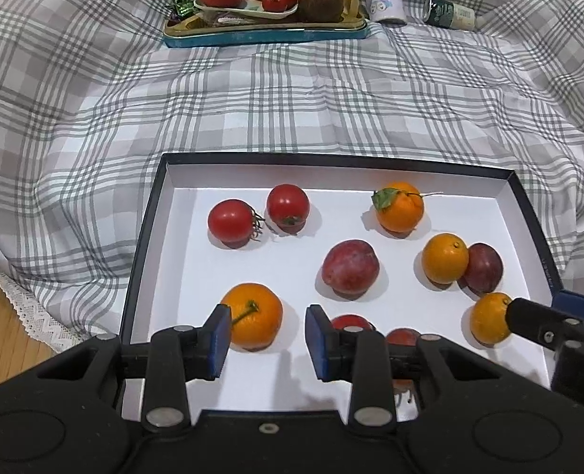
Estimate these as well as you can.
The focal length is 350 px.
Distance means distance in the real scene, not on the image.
- Any idea how far the spot at 375,80 is from the spot at 103,223?
- 0.356 m
- What's the range from the camera to the spot at 375,80?
- 0.405 m
- Could you tell me how far apart the spot at 438,108 and the spot at 535,104 really are?
- 0.184 m
- What is the true 3D distance from the spot at 223,246 to the spot at 346,186?
- 0.122 m
- Find out if the spot at 346,186 is farther than 0.7 m from the camera
Answer yes or no.
- no
